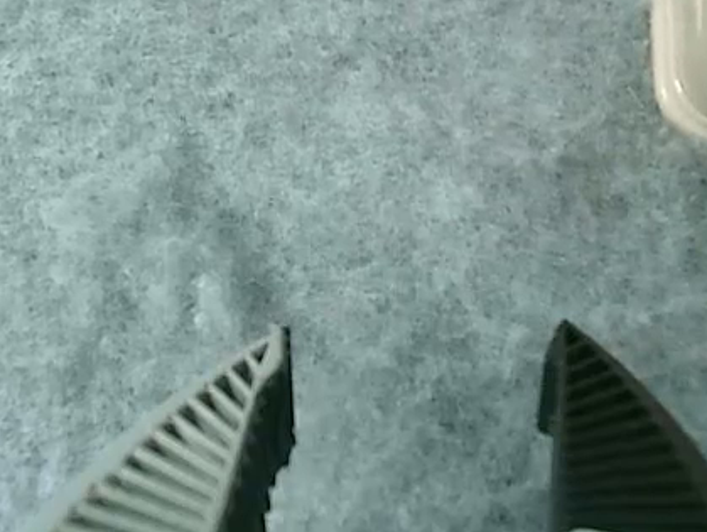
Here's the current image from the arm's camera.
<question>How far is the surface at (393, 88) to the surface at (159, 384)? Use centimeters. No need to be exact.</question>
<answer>Roughly 9 centimeters</answer>
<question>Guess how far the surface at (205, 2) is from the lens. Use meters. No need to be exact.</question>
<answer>Roughly 0.21 meters</answer>
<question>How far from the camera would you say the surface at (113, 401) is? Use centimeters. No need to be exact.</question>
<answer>Roughly 18 centimeters</answer>
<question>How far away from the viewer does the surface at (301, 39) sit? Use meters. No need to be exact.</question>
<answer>Roughly 0.20 meters</answer>
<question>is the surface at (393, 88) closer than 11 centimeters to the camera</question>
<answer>No</answer>
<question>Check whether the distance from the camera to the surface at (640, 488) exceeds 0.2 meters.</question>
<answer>No</answer>
